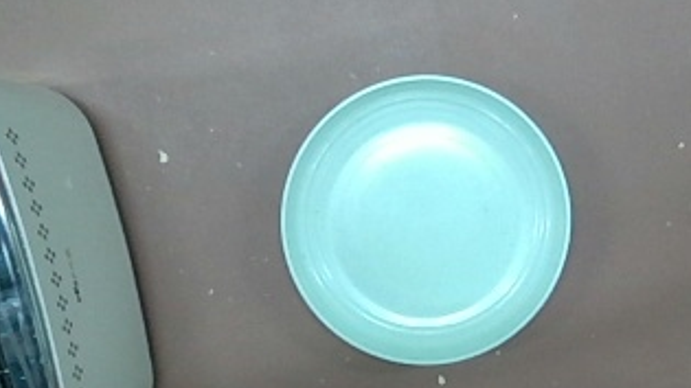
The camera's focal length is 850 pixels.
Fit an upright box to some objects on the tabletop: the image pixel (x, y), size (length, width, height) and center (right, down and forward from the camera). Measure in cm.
- blue plate: [426, 220]; [19.5, 19.3, 2.0]; [5.6, 2.0, 59.6] cm

